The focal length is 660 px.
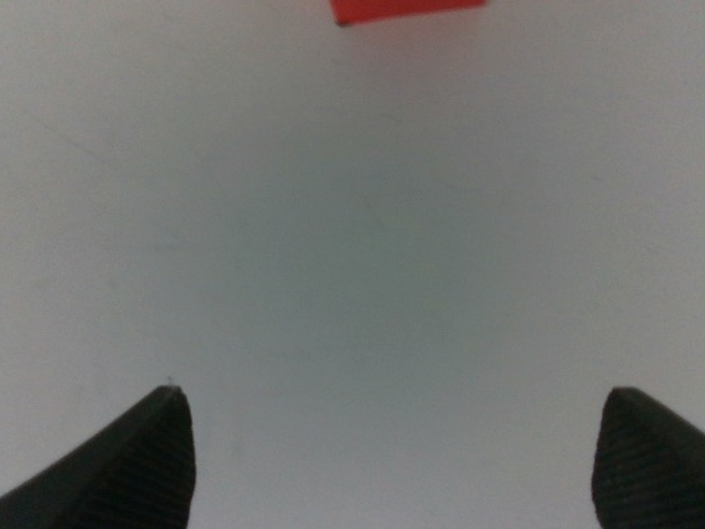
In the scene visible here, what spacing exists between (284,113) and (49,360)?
121mm

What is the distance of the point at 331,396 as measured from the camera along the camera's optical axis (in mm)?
240

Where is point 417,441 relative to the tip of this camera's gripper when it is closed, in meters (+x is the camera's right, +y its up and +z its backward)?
(0.018, -0.032, -0.124)

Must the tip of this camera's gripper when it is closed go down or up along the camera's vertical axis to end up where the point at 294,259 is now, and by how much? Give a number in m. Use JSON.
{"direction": "up", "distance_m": 0.035}

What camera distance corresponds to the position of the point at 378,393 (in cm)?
24.2

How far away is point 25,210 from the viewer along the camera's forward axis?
232 mm

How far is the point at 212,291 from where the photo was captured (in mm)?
235

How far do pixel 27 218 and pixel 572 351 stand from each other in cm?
19.9

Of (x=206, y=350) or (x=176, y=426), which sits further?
(x=206, y=350)

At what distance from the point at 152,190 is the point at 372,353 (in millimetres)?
97

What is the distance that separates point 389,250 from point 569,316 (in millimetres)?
69

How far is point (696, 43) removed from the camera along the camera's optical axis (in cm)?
23.4

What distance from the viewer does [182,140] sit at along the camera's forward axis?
0.230 meters

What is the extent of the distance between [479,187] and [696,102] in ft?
0.266

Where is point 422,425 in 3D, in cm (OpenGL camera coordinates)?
(2.6, -5.9, -24.3)

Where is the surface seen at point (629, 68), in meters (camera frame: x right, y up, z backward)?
(0.097, 0.068, -0.234)

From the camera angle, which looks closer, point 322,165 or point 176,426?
point 176,426

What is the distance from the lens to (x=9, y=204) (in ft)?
0.761

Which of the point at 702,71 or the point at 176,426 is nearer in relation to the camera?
the point at 176,426

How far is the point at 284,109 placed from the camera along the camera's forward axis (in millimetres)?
230

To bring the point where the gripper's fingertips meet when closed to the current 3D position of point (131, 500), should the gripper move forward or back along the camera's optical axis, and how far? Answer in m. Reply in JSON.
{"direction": "back", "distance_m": 0.025}

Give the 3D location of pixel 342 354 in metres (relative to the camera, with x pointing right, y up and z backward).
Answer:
(-0.003, -0.033, -0.239)

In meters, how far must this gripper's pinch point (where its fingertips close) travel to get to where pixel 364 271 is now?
0.121

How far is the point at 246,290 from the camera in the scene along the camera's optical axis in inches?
9.27

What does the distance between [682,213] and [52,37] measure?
8.96 inches
